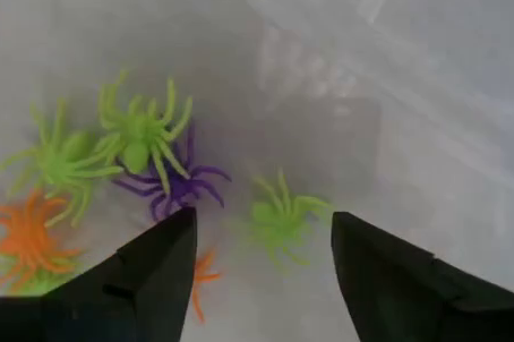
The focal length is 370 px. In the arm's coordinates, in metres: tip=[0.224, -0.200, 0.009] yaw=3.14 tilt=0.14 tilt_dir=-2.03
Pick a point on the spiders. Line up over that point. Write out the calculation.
Spiders: pixel (138, 137)
Spot straight below the gripper: (269, 220)
Gap right in the image ≈ -0.038 m
Gap up in the image ≈ 0.027 m
Image right, in the arm's axes = (cos(yaw), sin(yaw)) = (cos(3.14), sin(3.14)) = (-1.000, 0.002)
Image up, in the arm's axes = (-sin(yaw), cos(yaw)) = (-0.002, -1.000)
Move = gap right × image right + gap up × image up = -0.038 × (-1.000, 0.002) + 0.027 × (-0.002, -1.000) = (0.038, -0.027) m
New position = tip + move = (0.224, -0.200) + (0.038, -0.027) = (0.262, -0.227) m
Distance to move = √(0.038² + (-0.027)²) = 0.047 m
Lined up to begin with (within 0.02 m)? 0.047 ≥ 0.02, so no
